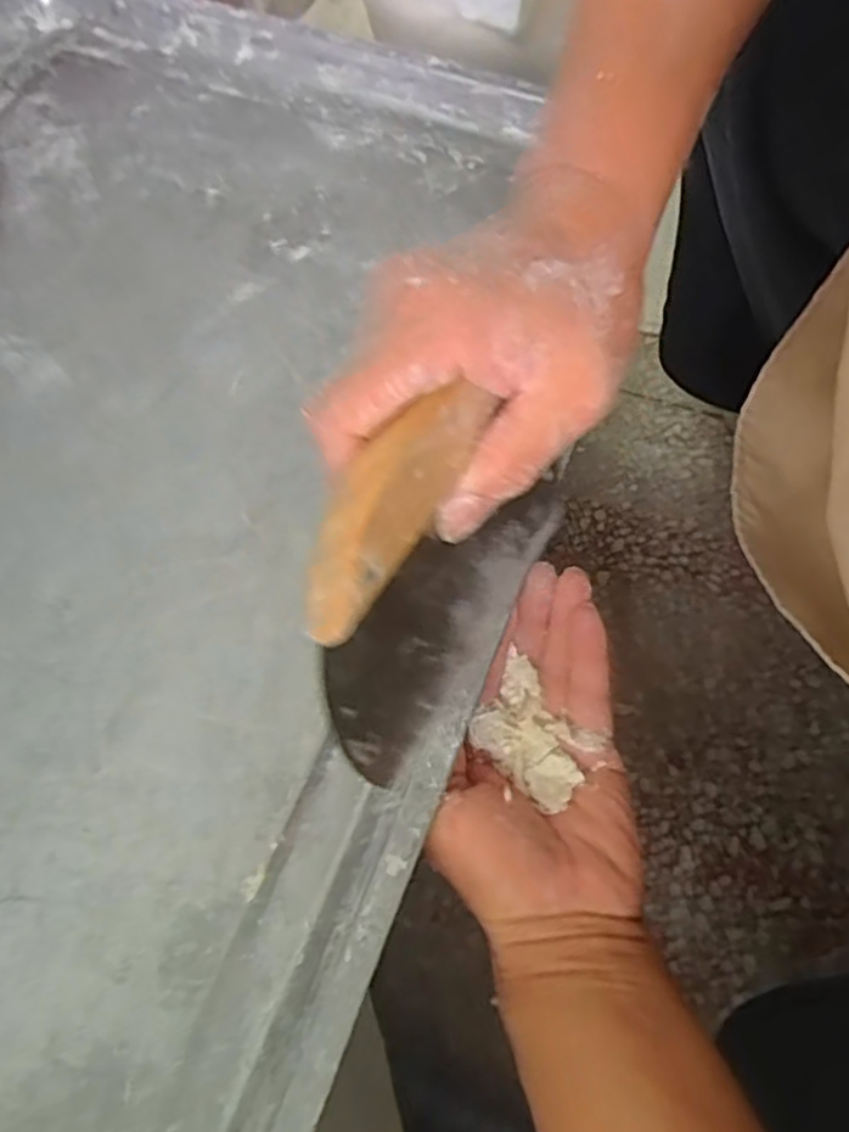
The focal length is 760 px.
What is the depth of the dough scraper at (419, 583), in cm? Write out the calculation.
Opposite edges: (554, 477), (354, 770)
Actual size ≈ 12.0 cm
Size in the image = √((554 - 354)² + (770 - 477)²) = 355 px
Distance = focal length · actual size / size in the image = 760 · 12.0 / 355 = 25.7 cm
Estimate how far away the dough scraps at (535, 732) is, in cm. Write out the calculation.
Opposite edges: (478, 706), (572, 798)
Actual size ≈ 5.8 cm
Size in the image = √((572 - 478)² + (798 - 706)²) = 132 px
Distance = focal length · actual size / size in the image = 760 · 5.8 / 132 = 33.4 cm
